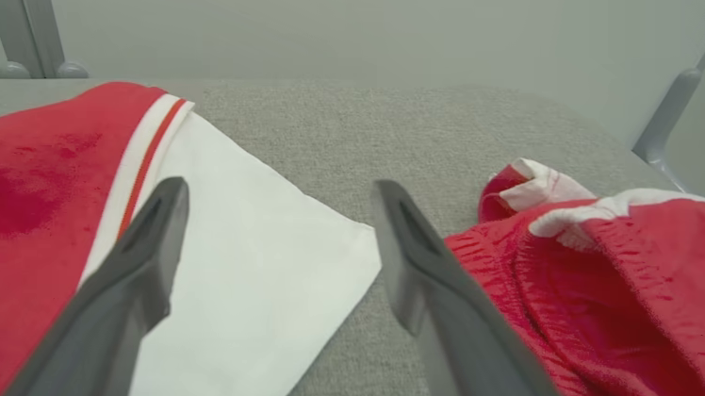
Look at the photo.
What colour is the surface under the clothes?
Grey

How far off is the spot at pixel (428, 3) from whoever took this picture (cm)?
61.3 cm

How far from the camera would you say the spot seen at (243, 288) is (cm)?
18.5 cm

please estimate depth for the spot at pixel (204, 19)
In cm, please.
55.3 cm

How far is the spot at pixel (317, 185) from the spot seen at (243, 288) (cm)?
7.5 cm

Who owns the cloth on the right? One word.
Unknown

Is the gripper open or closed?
It's open

